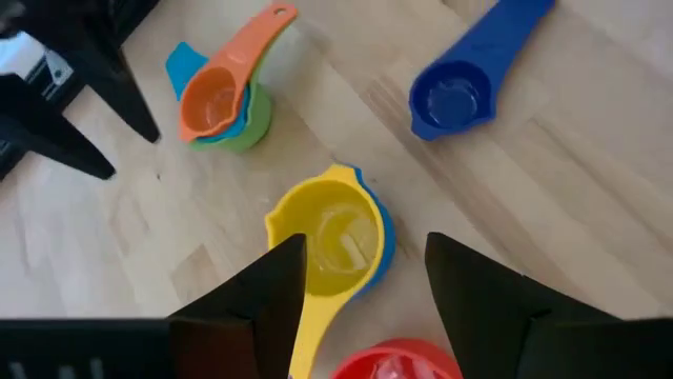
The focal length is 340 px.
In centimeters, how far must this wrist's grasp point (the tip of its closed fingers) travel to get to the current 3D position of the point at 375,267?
8.0

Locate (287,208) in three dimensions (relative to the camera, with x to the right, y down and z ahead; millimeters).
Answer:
(-33, 10, 220)

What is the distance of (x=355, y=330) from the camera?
0.760ft

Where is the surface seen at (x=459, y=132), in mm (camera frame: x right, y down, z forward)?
(74, -38, 211)

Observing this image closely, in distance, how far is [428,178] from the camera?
23.2 cm

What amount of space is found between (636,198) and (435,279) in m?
0.161

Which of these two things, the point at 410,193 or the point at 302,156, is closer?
the point at 410,193

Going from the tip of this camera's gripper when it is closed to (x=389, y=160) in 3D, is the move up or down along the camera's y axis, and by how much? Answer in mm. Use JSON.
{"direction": "up", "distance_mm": 42}

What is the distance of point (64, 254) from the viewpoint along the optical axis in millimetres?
374

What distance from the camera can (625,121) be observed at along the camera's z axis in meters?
0.193

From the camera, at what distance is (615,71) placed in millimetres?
200

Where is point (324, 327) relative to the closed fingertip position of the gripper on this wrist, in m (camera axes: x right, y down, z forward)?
(-0.018, 0.057, 0.081)

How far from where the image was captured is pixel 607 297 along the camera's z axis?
0.595ft

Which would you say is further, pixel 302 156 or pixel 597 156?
pixel 302 156

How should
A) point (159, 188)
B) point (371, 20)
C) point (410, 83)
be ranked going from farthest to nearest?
point (159, 188)
point (371, 20)
point (410, 83)

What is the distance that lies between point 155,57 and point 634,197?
1.445ft

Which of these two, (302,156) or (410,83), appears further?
(302,156)

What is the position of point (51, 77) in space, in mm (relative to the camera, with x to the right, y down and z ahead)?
(-362, -145, 423)

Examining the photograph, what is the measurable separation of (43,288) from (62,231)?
0.217 feet

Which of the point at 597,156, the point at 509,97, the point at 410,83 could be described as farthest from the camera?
the point at 410,83

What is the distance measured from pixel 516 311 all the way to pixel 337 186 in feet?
0.516

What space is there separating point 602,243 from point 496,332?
0.535ft

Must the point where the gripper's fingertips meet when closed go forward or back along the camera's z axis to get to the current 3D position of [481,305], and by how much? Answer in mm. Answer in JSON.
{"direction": "back", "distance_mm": 35}

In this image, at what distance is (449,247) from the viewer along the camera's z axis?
92 mm

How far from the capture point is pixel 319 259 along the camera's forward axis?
24.0cm

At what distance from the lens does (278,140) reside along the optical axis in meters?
0.288

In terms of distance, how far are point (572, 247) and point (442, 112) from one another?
0.366 ft
